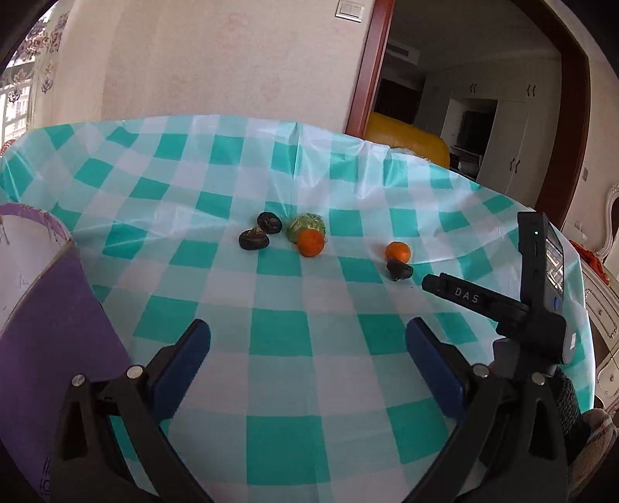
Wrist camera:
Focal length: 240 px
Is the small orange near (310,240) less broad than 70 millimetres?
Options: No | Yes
Yes
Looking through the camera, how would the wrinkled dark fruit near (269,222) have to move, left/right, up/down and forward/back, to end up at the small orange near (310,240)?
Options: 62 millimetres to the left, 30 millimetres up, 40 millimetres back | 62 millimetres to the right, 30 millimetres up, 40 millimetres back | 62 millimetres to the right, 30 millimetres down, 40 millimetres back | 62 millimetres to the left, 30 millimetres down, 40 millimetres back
62 millimetres to the right, 30 millimetres down, 40 millimetres back
